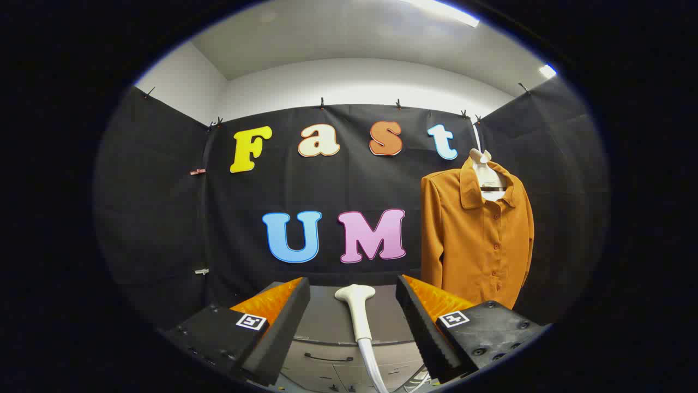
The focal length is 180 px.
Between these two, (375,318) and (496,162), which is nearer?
(375,318)

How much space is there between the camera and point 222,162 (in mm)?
876

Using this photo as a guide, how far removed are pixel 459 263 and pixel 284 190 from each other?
0.872 m

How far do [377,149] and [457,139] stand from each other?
0.629m

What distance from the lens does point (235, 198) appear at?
2.860 feet

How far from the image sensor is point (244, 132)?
0.902 metres

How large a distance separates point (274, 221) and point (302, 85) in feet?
3.622

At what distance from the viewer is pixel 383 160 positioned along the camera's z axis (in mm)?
972

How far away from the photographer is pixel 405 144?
0.991 metres

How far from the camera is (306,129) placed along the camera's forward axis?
942 millimetres

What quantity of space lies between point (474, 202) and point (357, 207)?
62.1 centimetres

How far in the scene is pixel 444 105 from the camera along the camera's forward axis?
1.055m

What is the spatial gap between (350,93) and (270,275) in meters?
1.423

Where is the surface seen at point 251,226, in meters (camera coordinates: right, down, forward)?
(-0.561, 0.146, 0.875)

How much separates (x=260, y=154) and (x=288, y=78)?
0.807 m

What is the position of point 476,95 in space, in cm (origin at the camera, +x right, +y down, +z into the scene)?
(118.1, -117.7, 105.8)

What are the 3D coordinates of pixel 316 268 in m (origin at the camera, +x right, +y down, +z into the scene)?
(-0.198, 0.399, 0.894)

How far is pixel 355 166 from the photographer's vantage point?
95.5 cm

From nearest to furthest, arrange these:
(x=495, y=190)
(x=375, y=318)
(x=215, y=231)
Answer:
(x=375, y=318)
(x=495, y=190)
(x=215, y=231)

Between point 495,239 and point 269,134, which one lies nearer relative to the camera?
point 495,239

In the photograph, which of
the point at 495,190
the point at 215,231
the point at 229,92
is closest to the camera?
the point at 495,190

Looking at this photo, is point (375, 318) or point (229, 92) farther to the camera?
point (229, 92)

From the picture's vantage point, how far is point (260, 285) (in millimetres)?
853
